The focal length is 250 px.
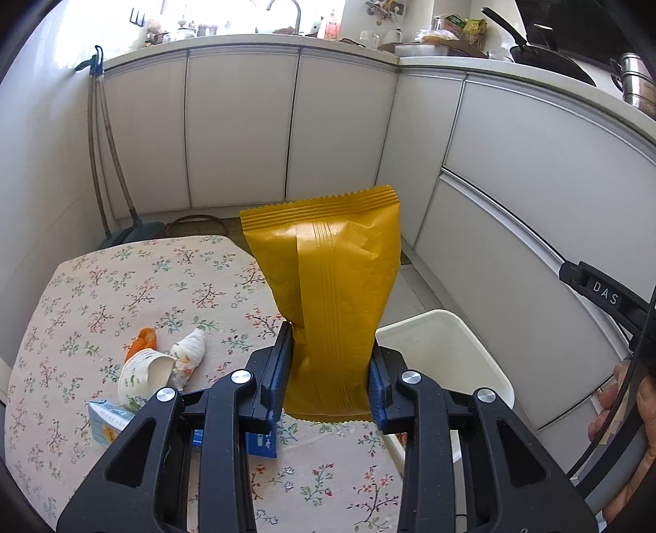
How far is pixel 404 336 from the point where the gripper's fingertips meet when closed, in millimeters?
303

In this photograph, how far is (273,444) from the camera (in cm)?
20.7

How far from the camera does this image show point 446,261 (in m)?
0.712

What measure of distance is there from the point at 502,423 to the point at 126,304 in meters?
0.453

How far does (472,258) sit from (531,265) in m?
0.189

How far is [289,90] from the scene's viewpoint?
73.5 centimetres

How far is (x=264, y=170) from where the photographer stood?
917mm

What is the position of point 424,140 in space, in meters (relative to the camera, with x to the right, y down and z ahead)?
(0.324, -0.428, 0.728)

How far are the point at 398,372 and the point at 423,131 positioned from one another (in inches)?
34.09

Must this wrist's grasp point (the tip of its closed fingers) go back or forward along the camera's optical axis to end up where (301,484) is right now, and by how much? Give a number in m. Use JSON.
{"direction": "forward", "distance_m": 0.056}

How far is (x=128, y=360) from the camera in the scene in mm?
218

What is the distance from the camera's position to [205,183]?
0.870 meters

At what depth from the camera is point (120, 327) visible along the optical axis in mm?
278

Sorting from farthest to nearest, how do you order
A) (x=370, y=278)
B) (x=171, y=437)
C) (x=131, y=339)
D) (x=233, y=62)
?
(x=233, y=62), (x=131, y=339), (x=370, y=278), (x=171, y=437)

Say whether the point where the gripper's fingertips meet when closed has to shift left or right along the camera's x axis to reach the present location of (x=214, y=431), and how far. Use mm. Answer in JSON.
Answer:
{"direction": "left", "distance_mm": 28}

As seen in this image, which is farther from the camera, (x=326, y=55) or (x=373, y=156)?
(x=373, y=156)

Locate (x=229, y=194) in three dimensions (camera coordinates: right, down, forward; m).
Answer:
(-0.396, -0.296, 0.936)

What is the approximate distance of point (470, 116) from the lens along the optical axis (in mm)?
517

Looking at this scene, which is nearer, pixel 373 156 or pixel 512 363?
pixel 512 363

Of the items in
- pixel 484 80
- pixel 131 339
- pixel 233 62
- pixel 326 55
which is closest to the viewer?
pixel 131 339

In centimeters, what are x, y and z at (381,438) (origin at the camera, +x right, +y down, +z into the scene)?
(6.3, 19.9, 24.3)

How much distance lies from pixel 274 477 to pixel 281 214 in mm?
255

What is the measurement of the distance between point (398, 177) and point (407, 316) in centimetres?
52.7

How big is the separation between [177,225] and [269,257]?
1.037 metres

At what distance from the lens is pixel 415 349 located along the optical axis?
442 mm

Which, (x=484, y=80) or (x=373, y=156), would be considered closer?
(x=484, y=80)

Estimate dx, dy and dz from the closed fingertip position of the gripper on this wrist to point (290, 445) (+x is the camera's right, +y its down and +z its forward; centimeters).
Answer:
(-4.0, 15.5, 8.9)
